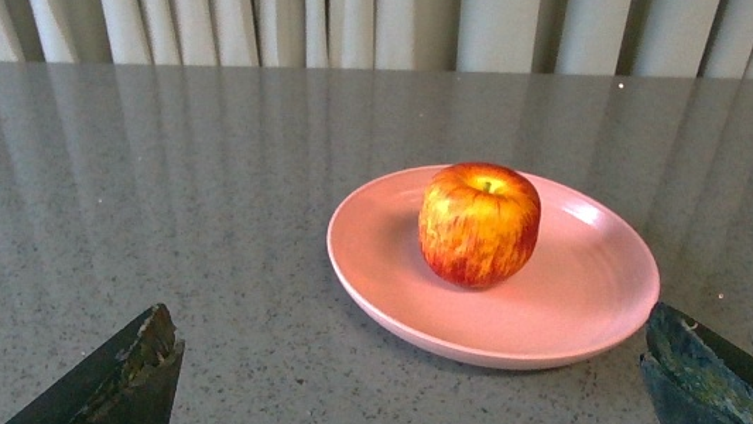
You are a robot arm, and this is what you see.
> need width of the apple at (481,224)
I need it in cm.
6.7 centimeters
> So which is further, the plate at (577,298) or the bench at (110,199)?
the bench
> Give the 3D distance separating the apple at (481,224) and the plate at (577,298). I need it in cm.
8.2 centimeters
